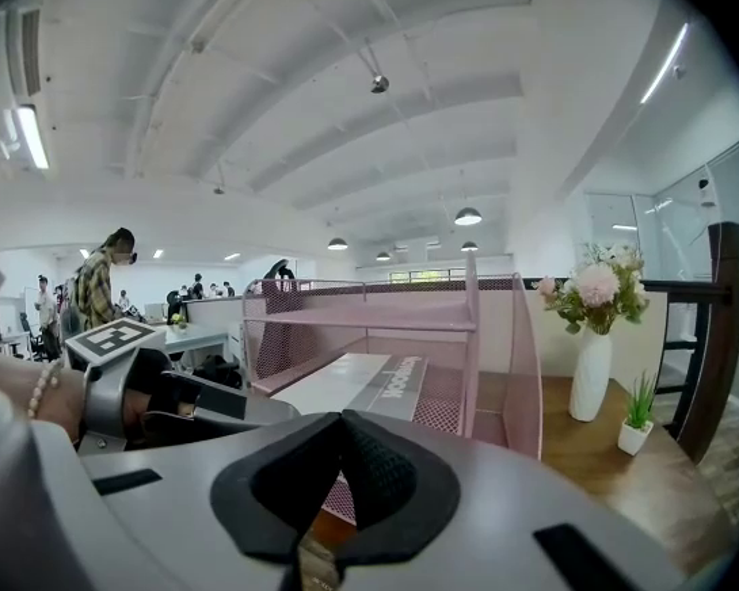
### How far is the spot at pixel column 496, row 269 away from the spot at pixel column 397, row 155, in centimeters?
around 377.0 cm

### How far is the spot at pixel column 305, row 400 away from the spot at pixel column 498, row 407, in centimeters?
around 43.2 cm

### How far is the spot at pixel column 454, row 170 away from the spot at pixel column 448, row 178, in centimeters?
around 24.9 cm

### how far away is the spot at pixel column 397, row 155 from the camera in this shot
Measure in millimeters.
around 3383 mm

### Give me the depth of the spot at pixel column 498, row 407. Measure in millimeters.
around 383 mm

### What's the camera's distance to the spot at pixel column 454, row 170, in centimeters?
around 364.1 cm

